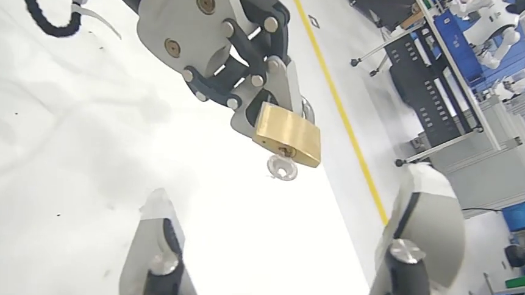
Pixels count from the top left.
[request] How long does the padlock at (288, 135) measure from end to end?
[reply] 4.7 cm
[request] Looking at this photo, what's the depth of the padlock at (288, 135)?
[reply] 19.2 cm
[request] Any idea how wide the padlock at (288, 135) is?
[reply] 3.1 cm
